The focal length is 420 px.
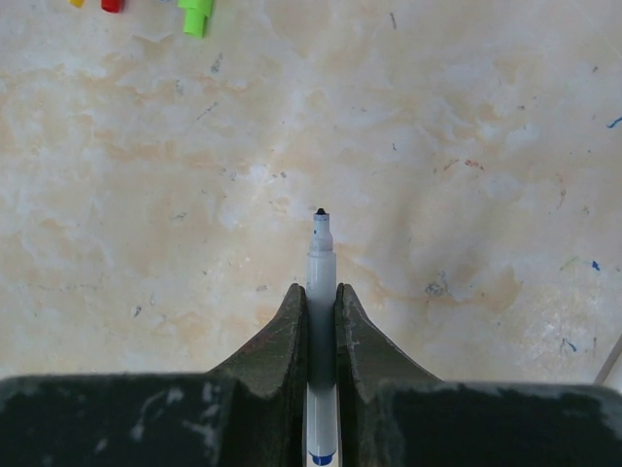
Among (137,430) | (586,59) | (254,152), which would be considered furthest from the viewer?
(254,152)

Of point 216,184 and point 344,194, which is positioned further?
point 216,184

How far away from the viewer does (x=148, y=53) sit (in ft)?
0.764

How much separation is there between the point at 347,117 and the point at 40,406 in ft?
0.578

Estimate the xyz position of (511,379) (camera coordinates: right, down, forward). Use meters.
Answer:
(0.086, 0.062, 0.172)

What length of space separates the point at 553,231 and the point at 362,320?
10.4 centimetres

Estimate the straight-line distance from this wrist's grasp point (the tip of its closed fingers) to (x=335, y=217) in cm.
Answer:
5.8

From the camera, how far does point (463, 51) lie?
17.2 cm

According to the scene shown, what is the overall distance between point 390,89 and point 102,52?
0.556ft

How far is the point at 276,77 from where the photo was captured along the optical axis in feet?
0.672

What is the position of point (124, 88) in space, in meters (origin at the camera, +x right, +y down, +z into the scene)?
(-0.104, -0.081, 0.241)

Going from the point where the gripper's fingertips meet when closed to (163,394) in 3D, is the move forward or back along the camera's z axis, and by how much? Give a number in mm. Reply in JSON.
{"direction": "back", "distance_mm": 114}

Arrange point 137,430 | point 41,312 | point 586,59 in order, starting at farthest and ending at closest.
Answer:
point 41,312
point 586,59
point 137,430

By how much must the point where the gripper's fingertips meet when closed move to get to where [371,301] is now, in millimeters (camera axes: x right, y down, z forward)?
(23, 10, 45)

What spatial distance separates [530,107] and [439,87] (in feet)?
0.123

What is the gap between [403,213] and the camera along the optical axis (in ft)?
0.609

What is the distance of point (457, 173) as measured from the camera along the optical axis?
0.176m

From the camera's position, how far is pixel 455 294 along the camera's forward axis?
0.588 ft

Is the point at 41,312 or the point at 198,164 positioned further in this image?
the point at 41,312

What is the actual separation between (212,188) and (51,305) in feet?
0.467

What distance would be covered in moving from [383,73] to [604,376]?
0.156 meters

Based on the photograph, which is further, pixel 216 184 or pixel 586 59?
pixel 216 184

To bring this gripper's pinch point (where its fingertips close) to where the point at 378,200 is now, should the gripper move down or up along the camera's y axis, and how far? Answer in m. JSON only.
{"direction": "up", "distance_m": 0.036}

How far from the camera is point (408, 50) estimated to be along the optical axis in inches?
7.09

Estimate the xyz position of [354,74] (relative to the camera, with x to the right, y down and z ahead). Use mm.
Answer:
(20, -72, 190)

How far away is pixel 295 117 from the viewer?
20.2 centimetres

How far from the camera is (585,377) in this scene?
161 millimetres
